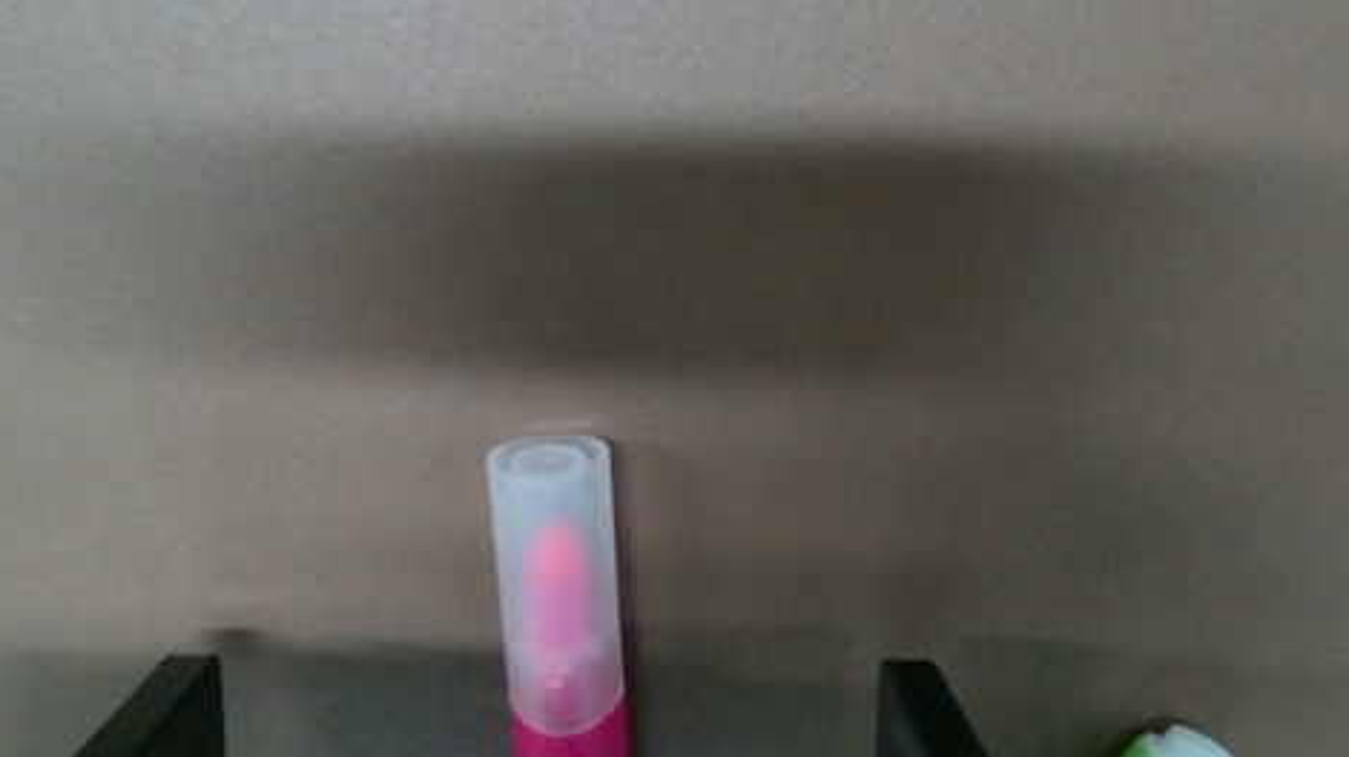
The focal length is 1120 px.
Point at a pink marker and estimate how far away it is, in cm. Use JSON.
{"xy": [552, 483], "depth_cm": 13.8}
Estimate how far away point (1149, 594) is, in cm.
14.6
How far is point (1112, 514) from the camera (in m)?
0.14
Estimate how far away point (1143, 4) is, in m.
0.13
